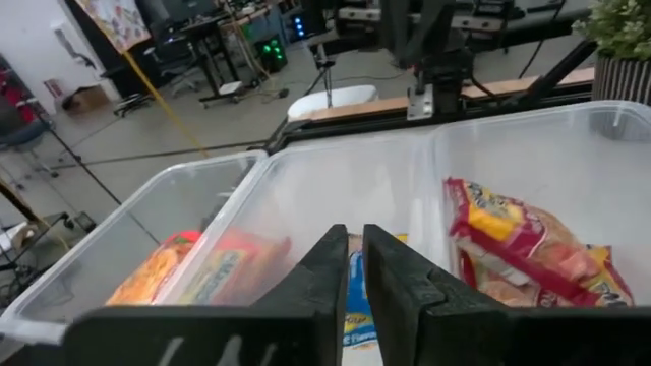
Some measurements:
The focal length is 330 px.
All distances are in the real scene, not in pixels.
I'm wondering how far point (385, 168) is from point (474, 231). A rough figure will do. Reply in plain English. roughly 159 millimeters
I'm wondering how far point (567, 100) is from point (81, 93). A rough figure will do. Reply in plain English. roughly 6315 millimeters
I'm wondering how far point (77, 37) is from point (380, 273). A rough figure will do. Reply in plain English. roughly 6508 millimeters
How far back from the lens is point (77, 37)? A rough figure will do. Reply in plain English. It's 4886 millimeters away.
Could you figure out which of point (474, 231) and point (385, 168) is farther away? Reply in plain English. Point (385, 168) is the farther one.
